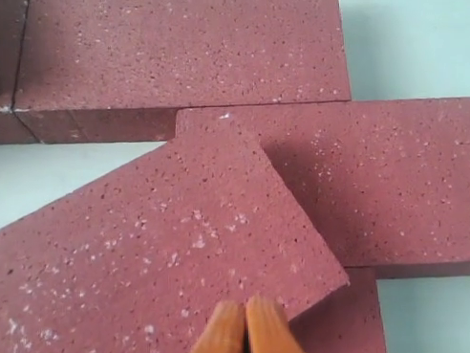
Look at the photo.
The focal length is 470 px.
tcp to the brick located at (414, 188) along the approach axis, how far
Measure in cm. 19.6 cm
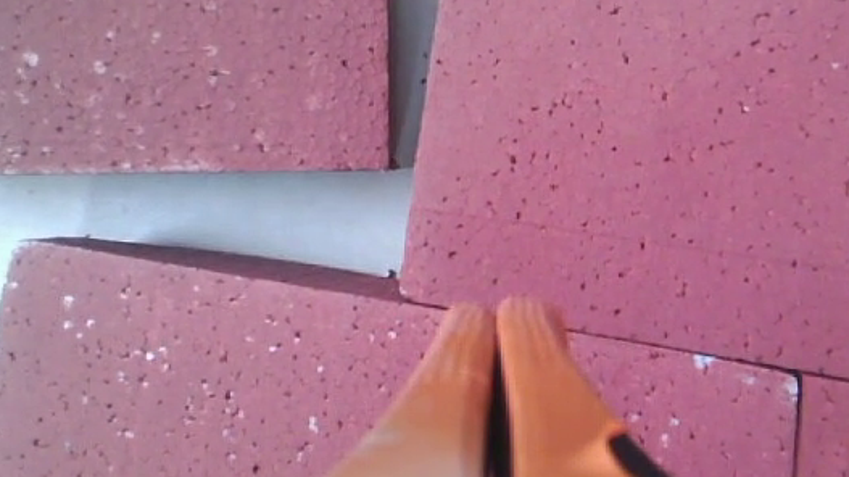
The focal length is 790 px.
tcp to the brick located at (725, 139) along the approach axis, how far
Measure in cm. 10.1 cm
